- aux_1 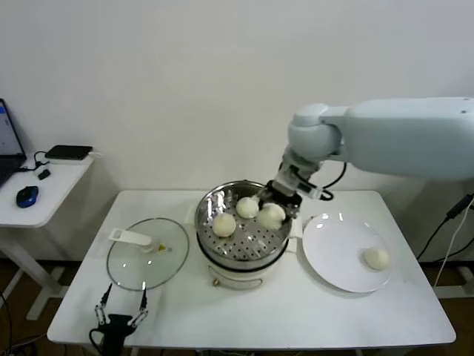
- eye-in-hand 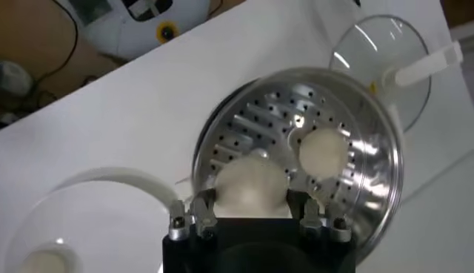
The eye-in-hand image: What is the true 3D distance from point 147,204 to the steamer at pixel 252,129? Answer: About 0.264 meters, straight-line.
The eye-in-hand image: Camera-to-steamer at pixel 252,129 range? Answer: 0.367 meters or so.
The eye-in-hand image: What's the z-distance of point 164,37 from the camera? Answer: Its depth is about 0.932 meters.
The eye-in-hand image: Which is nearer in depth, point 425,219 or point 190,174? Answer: It's point 190,174.
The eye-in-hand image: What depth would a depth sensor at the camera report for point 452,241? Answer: The depth is 0.675 meters.
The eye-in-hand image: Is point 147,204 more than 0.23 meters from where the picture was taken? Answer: yes
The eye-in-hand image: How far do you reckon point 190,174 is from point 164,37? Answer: It comes to 0.653 meters.
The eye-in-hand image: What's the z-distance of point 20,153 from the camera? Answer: About 0.436 meters from the camera.
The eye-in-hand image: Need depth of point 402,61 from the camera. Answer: About 0.591 meters.
